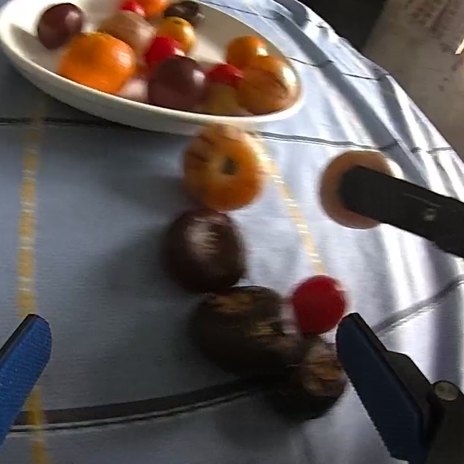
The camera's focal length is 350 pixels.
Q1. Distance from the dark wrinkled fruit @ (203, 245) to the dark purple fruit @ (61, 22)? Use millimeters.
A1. That's roughly 203 millimeters.

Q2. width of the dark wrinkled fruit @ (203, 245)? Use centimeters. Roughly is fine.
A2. About 3 centimeters, judging by the image.

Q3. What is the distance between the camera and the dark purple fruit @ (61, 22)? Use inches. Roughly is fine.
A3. That's 9 inches.

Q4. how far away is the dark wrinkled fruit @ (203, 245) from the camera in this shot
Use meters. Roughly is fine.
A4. Depth: 0.15 meters.

